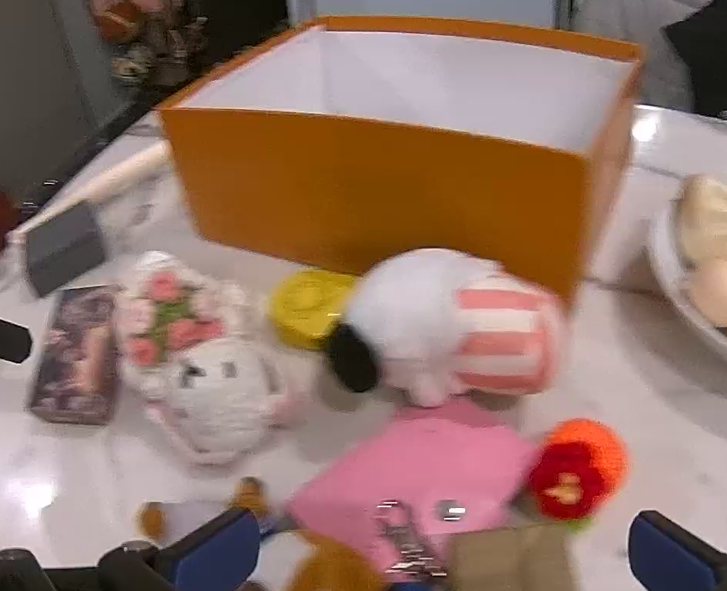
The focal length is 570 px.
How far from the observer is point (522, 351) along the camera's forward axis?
0.784 feet

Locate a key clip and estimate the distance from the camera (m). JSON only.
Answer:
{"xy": [410, 543], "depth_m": 0.223}

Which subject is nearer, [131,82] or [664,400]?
[664,400]

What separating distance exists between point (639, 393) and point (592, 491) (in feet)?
0.330

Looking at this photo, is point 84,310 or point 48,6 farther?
point 48,6

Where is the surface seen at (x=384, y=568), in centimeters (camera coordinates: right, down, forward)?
(0.7, 11.1, 21.8)

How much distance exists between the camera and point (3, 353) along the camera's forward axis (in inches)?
9.82

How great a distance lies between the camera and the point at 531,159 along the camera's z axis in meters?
0.263

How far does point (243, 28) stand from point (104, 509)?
10.649ft

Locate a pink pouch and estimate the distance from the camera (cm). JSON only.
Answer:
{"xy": [426, 459], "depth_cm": 25.3}

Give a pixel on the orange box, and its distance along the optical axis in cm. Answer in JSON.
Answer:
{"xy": [380, 197], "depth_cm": 32.6}

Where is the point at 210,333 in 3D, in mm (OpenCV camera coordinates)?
(-79, 18, 292)

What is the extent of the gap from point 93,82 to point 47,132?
1.211 ft

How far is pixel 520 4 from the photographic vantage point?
1.688 meters

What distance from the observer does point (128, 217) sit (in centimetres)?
50.6

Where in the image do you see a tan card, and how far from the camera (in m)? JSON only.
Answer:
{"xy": [510, 589], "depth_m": 0.168}

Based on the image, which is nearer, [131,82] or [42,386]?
[42,386]

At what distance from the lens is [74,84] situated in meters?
2.352

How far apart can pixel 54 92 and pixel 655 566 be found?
2.805m

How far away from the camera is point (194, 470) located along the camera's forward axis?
0.293m

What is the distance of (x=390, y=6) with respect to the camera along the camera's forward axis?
1804 mm

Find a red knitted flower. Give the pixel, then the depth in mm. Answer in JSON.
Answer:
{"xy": [575, 470], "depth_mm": 211}
